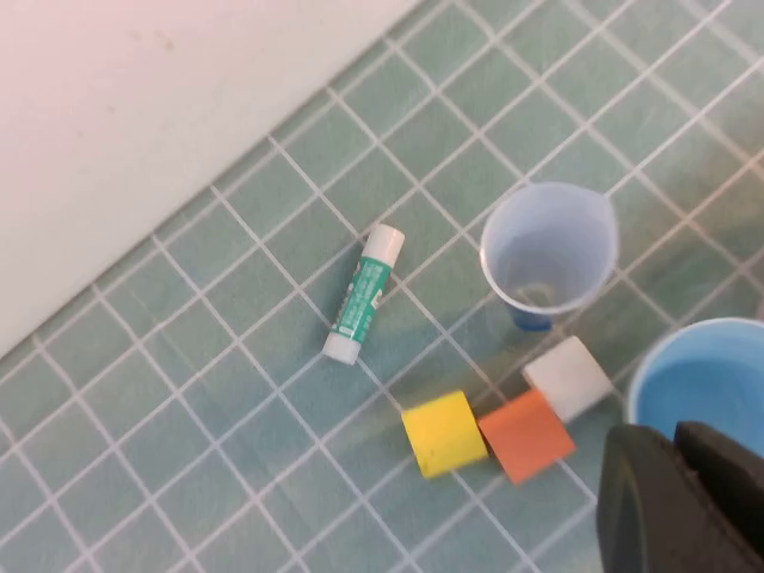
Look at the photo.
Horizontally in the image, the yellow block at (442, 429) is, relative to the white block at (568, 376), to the left.
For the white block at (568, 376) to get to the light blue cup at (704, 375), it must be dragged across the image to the right.
